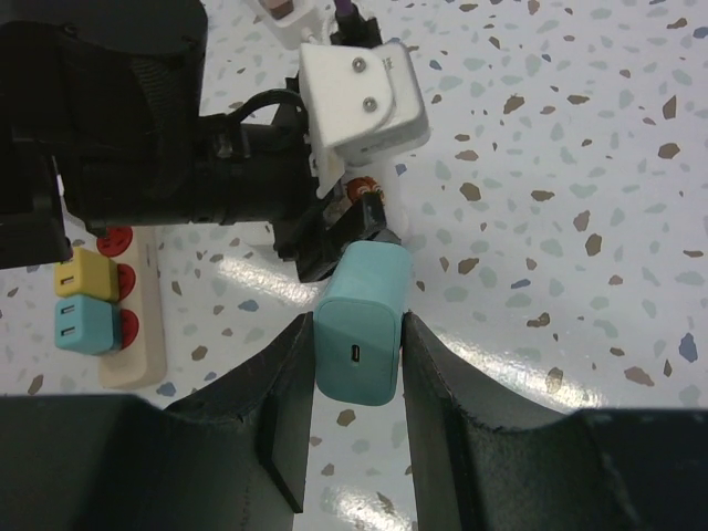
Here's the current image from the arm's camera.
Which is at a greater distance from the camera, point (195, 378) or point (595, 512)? point (195, 378)
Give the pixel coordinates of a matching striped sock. not in this picture
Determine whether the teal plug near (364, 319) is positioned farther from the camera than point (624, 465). yes
